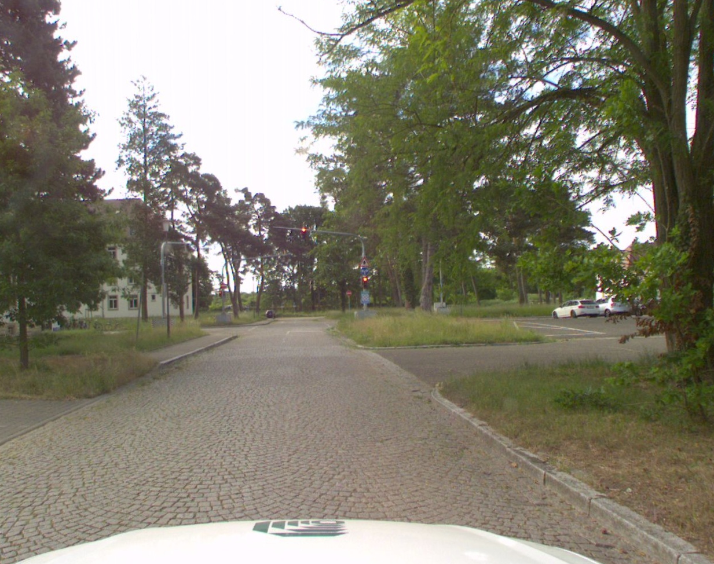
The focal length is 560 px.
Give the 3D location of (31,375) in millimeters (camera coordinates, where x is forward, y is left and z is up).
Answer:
(11852, 7423, -2083)

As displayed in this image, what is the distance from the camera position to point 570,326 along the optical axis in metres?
28.4

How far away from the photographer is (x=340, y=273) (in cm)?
6834

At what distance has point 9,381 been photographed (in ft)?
34.5

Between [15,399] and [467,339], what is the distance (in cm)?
1523

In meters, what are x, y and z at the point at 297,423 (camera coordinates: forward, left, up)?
(7.13, 0.81, -1.81)

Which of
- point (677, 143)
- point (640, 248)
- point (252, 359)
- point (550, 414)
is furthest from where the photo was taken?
point (252, 359)

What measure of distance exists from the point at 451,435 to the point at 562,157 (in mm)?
3936

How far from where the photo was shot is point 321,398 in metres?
9.21

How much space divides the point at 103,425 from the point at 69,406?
264 cm

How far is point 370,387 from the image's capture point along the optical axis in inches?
414

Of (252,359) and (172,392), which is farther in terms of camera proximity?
(252,359)

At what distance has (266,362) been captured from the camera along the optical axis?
1515 cm

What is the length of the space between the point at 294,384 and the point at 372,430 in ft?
13.8

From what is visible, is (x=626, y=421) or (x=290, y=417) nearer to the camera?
(x=626, y=421)

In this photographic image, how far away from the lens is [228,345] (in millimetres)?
24467

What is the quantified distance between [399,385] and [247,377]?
332cm

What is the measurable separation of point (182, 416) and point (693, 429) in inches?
241

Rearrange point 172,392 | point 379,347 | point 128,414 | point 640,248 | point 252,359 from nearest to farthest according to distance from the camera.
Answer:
point 640,248, point 128,414, point 172,392, point 252,359, point 379,347

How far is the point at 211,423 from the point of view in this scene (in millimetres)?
7233

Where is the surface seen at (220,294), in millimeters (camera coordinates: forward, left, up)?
(55751, 14190, -1255)

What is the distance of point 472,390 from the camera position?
8484mm

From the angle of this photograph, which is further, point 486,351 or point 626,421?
point 486,351
